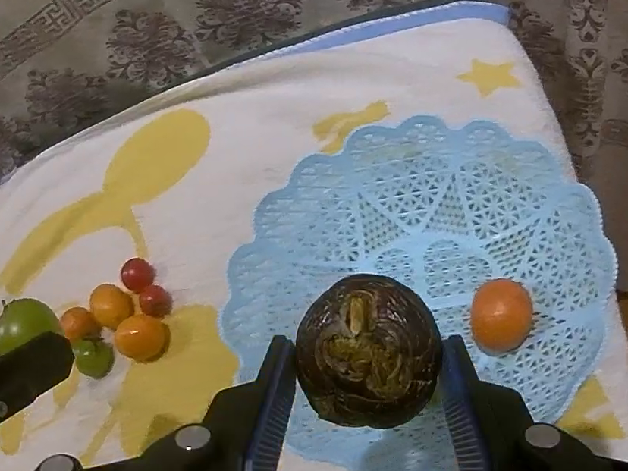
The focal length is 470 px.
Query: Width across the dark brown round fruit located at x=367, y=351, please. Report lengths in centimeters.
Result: 3.8 cm
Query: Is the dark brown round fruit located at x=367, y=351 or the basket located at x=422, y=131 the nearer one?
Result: the dark brown round fruit
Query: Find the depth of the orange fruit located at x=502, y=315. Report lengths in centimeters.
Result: 23.2 cm
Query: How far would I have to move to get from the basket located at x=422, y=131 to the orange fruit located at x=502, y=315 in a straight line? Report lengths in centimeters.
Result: 12.9 cm
